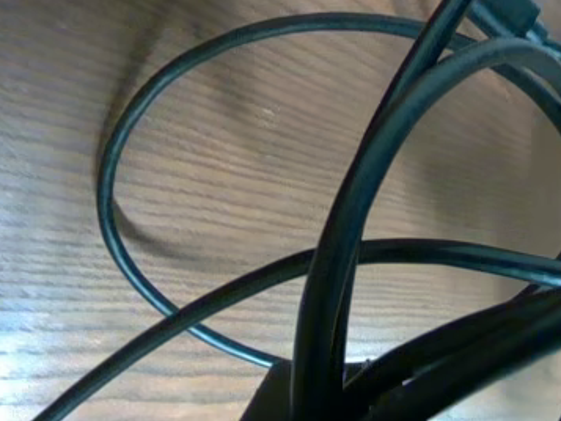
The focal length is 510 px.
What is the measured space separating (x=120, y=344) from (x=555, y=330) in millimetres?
156

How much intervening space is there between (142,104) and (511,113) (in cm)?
22.1

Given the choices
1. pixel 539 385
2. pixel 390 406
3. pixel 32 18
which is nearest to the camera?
pixel 390 406

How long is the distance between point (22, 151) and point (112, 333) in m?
0.069

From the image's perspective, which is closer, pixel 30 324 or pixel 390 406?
pixel 390 406

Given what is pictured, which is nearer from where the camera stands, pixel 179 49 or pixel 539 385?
pixel 179 49

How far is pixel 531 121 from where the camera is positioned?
0.304m

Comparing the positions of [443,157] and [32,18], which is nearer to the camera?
[32,18]

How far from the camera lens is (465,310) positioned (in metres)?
0.331

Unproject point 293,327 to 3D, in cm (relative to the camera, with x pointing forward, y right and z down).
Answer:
(23.5, 0.6, 5.4)

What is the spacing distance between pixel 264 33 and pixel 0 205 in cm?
9.5

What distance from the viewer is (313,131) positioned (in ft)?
0.673

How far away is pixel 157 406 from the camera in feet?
0.669

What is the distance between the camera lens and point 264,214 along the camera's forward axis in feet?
0.670

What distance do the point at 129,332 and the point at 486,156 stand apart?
0.700 ft

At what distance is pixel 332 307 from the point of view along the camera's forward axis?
0.075 meters

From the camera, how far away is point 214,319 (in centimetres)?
20.7

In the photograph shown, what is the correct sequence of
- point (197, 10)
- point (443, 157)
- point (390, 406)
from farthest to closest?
point (443, 157)
point (197, 10)
point (390, 406)

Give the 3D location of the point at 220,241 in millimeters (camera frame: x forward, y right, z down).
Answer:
(196, -22, 12)

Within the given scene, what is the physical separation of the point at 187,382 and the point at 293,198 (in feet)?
0.280

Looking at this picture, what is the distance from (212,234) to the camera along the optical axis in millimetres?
193

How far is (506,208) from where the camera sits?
0.320 meters

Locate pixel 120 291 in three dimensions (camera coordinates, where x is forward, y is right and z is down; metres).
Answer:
(0.179, -0.054, 0.027)
